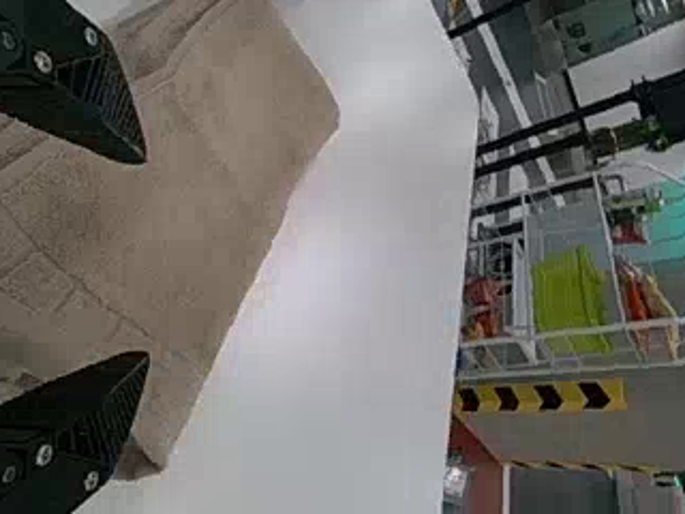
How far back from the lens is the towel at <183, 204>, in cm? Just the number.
30.7
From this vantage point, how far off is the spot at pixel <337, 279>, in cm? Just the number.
46.4
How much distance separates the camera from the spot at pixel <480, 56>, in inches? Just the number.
191.1
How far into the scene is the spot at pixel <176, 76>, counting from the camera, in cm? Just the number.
32.7
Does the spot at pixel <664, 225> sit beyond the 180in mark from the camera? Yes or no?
No
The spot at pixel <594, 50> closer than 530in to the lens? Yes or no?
Yes
